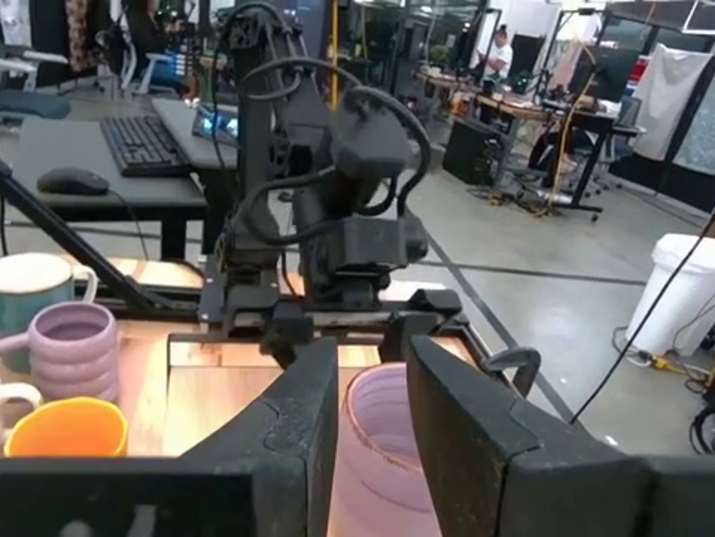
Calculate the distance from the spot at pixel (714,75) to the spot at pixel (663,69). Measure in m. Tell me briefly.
Best guess: 0.43 meters.
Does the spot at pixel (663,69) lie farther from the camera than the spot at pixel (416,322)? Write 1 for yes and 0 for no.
1
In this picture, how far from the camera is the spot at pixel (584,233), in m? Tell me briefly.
4.42 meters.
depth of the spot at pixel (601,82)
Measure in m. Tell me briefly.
Depth: 4.21 meters.
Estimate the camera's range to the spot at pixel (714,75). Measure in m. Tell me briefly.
Somewhere near 4.75 meters.
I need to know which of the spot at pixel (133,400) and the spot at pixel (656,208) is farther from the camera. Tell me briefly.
The spot at pixel (656,208), I'd say.
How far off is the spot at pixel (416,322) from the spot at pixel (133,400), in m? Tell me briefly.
0.38 meters
